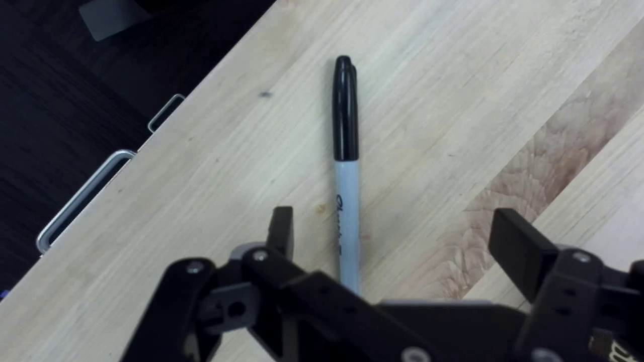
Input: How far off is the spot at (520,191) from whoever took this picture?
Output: The depth is 22.2 cm.
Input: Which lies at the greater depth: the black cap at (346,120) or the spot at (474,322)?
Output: The farther one is the black cap at (346,120).
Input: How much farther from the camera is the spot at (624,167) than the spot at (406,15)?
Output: My estimate is 4.8 cm.
